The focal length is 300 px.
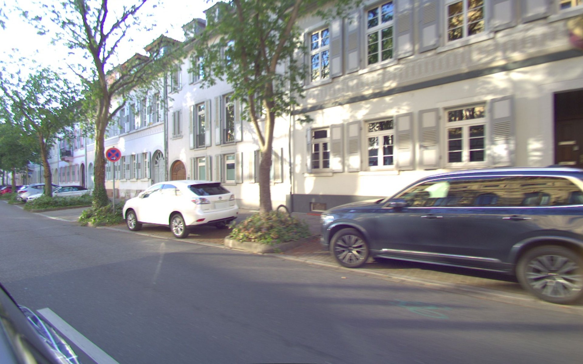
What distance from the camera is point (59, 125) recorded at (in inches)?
749

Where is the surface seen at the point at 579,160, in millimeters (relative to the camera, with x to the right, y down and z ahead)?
(8139, -557, 8418)

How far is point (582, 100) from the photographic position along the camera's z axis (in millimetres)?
8359

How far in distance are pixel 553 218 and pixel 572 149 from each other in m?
6.57

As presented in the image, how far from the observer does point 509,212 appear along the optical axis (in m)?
4.29

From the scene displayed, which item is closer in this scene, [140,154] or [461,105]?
[461,105]

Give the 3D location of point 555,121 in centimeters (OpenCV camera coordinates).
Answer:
(639, -137, 722)

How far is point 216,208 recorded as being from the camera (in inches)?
355

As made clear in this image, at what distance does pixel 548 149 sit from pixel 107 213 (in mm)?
15012

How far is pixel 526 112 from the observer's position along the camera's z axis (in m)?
7.59

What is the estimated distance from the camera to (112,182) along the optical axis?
1101 inches

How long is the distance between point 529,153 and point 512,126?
764mm

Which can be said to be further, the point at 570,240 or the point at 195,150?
the point at 195,150

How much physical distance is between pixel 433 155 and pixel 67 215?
741 inches

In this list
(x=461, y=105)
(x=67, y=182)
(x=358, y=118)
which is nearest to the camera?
(x=461, y=105)

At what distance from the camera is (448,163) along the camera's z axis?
895 cm

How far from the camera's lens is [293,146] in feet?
42.0

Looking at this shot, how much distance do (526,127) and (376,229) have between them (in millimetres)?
5406

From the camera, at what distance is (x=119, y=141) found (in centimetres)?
2695

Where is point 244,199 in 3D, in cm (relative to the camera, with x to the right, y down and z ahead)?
(-211, 87, 1497)

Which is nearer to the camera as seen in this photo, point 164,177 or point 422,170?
point 422,170

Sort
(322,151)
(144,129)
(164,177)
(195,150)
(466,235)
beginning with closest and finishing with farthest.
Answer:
(466,235) < (322,151) < (195,150) < (164,177) < (144,129)

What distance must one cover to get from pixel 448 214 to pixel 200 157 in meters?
15.3
